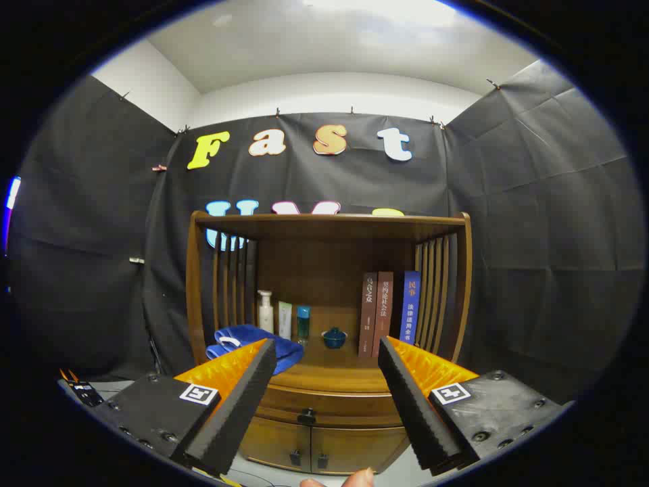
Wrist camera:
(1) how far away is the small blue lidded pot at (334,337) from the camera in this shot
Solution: 55.7 centimetres
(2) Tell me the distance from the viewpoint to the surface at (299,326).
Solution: 59.2 centimetres
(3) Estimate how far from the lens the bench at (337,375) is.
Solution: 40.5 centimetres
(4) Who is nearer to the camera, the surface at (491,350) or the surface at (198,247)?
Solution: the surface at (198,247)
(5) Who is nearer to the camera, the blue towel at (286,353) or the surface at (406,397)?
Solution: the surface at (406,397)
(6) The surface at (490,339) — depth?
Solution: 64.2 centimetres
